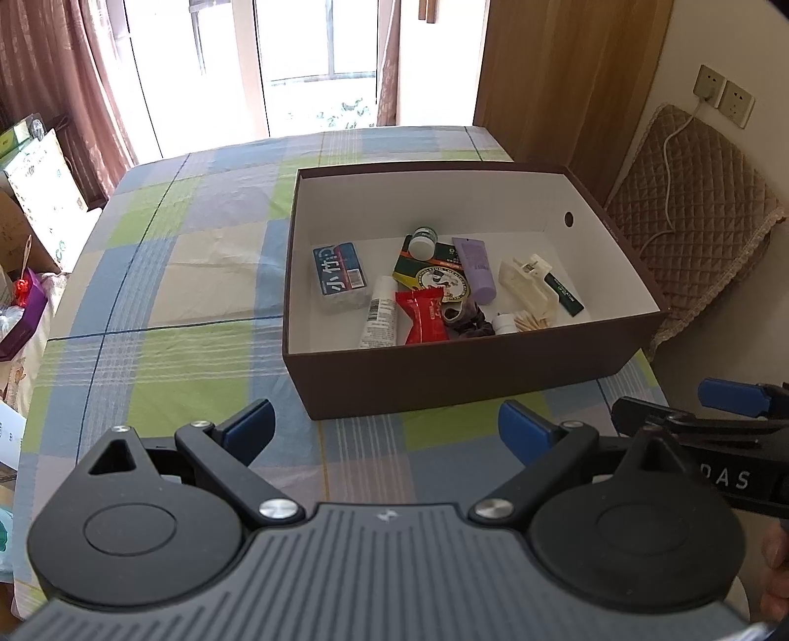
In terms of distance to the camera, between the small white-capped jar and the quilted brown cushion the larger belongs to the quilted brown cushion.
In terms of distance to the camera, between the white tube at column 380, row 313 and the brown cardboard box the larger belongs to the white tube.
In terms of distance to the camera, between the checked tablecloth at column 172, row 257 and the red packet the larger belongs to the checked tablecloth.
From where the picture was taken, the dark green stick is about 421 mm away.
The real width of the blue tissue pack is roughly 48 mm.
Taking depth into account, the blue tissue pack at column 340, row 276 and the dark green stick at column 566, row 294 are 276 mm apart.
